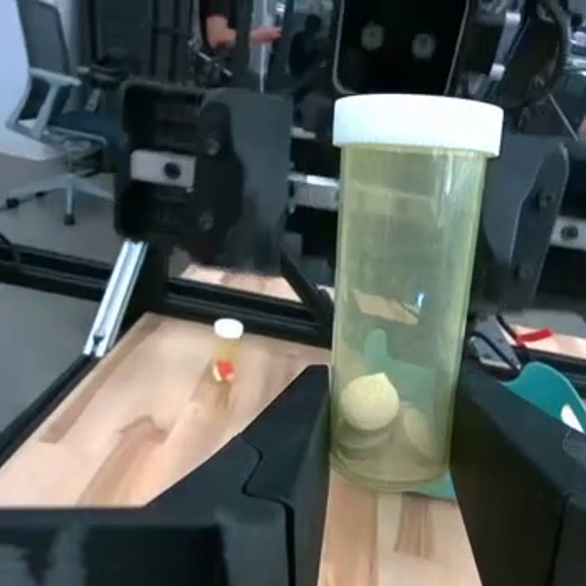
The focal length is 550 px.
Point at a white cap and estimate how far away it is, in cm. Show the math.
Position in the image: (408, 120)
Opposite edges: (334, 117), (501, 128)
Apparent size = √((501 − 334)² + (128 − 117)²) = 167 px
True size ≈ 2.5 cm
Distance from the camera = focal length × true size / apparent size = 550 × 2.5 / 167 = 8.2 cm
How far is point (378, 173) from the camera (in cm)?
8.2
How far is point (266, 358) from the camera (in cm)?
59.7
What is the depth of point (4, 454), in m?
0.397
